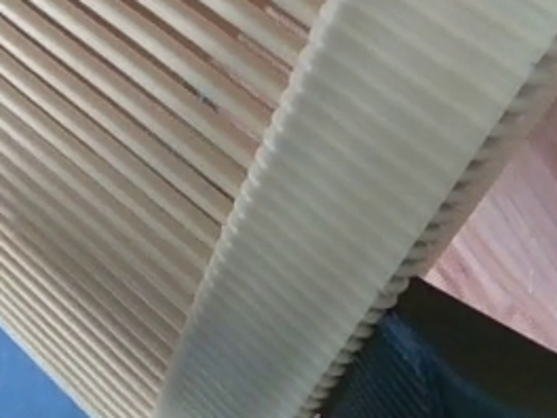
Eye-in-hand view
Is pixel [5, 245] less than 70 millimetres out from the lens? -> no
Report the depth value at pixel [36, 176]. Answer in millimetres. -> About 133 millimetres.
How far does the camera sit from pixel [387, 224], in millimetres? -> I'd estimate 91 millimetres.
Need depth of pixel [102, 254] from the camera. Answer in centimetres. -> Pixel [102, 254] sits about 13.2 centimetres away.
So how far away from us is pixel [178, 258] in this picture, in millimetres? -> I'd estimate 123 millimetres.
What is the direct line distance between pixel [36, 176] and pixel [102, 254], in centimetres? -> Close to 1.5 centimetres.
